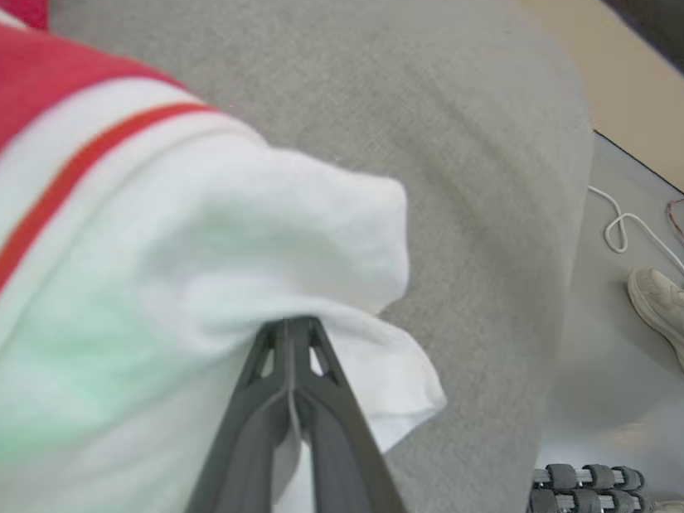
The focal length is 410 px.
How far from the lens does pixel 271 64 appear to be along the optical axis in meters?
0.181

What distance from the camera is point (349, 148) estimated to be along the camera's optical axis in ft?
0.565

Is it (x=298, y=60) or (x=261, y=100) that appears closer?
(x=261, y=100)

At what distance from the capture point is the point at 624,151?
4.196 ft

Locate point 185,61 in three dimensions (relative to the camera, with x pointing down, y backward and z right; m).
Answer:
(-0.078, -0.156, -0.062)

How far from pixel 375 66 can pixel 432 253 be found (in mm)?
115

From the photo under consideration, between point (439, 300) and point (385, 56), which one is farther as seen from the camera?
point (385, 56)

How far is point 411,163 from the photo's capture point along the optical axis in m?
0.187

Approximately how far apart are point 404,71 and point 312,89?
2.70 inches

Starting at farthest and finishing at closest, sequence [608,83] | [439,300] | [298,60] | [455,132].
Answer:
1. [608,83]
2. [455,132]
3. [298,60]
4. [439,300]

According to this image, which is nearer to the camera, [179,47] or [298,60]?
[179,47]

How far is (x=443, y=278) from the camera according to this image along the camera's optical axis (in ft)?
0.515

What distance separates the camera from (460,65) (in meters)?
0.262

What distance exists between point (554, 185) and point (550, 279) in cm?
7.0

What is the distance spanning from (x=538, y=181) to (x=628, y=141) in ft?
4.155

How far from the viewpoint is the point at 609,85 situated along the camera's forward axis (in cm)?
118.4

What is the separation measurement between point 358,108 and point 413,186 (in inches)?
1.85

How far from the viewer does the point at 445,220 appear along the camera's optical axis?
0.176m

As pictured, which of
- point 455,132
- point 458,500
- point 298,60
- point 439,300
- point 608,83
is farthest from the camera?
point 608,83

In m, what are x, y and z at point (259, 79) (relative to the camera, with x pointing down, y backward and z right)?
(-0.076, -0.172, -0.035)

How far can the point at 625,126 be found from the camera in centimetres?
123.2

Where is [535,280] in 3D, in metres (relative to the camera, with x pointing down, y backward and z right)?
(0.010, -0.189, 0.082)

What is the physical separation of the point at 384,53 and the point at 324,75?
2.11 inches
